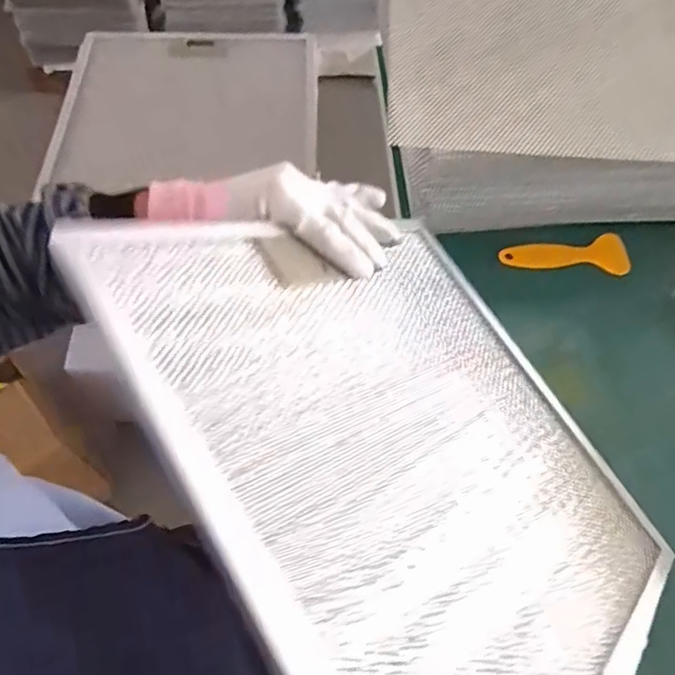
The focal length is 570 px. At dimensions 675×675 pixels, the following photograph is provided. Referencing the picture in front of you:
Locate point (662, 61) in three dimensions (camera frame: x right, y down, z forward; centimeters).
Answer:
(31.6, -26.9, 55.3)

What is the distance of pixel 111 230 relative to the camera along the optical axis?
296 mm

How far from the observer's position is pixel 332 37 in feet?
5.927

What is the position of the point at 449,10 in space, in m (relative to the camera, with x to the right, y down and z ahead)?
(0.124, -0.361, 0.626)

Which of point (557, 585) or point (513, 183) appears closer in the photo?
point (557, 585)

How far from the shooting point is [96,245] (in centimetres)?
29.1

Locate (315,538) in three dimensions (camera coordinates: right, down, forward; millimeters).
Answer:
(-20, 182, 514)

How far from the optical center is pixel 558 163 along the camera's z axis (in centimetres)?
49.4

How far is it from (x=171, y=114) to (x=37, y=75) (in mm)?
1020

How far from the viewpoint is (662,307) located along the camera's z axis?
679 mm

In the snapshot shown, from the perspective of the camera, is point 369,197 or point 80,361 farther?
point 80,361

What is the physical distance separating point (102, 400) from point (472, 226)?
73.3 centimetres

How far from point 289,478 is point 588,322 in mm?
436

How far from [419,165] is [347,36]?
5.157 ft

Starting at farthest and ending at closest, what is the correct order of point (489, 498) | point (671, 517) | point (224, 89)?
point (224, 89), point (671, 517), point (489, 498)

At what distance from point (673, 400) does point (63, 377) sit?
93.4 cm

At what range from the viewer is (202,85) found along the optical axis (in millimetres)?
869

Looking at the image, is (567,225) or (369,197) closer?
(369,197)

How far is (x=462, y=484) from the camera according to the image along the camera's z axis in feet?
1.647

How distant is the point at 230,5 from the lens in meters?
1.626

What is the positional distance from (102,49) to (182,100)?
0.132m

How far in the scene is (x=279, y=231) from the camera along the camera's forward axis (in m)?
0.379

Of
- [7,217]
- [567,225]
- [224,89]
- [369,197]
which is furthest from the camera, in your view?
[224,89]
